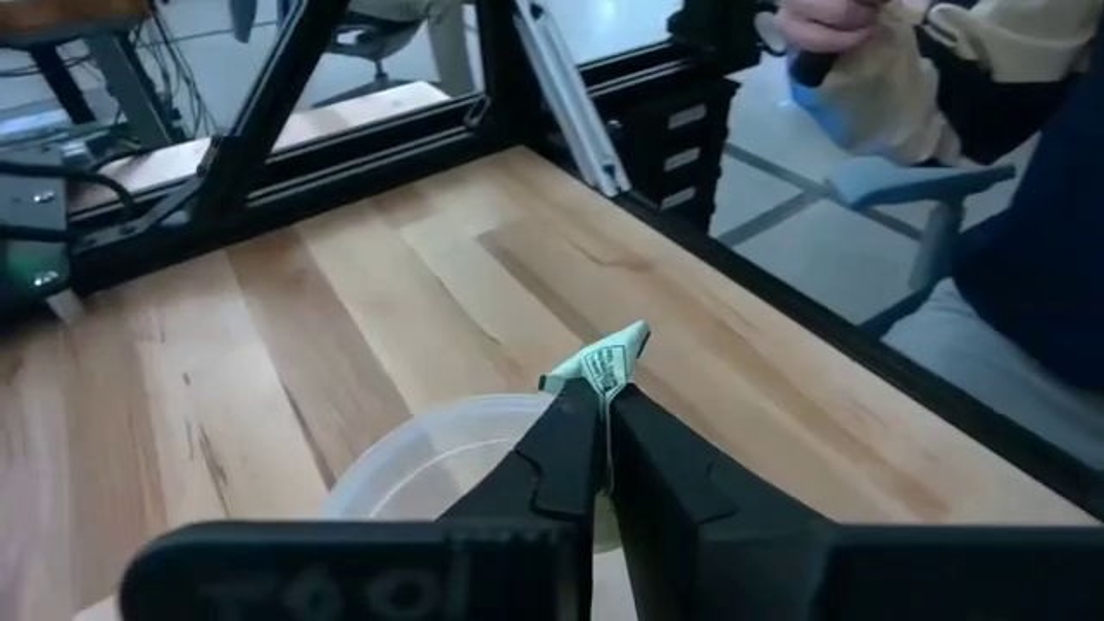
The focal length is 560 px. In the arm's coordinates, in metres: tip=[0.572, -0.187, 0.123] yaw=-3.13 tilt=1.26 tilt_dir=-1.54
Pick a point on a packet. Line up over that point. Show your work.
Packet: pixel (616, 345)
Spot straight below the gripper: below the image
Error right in the image ≈ 0.003 m
Error up in the image ≈ 0.012 m
Image right, in the arm's axes = (cos(yaw), sin(yaw)) = (cos(-3.13), sin(-3.13)) = (-1.000, -0.012)
Image up, in the arm's axes = (-sin(yaw), cos(yaw)) = (0.012, -1.000)
Move = error right · image right + error up · image up = 0.003 · (-1.000, -0.012) + 0.012 · (0.012, -1.000) = (-0.003, -0.012) m
New position = tip + move = (0.572, -0.187) + (-0.003, -0.012) = (0.569, -0.199) m
Distance to move = √((-0.003)² + (-0.012)²) = 0.012 m
Lined up to begin with (within 0.02 m)? 0.012 < 0.02, so yes
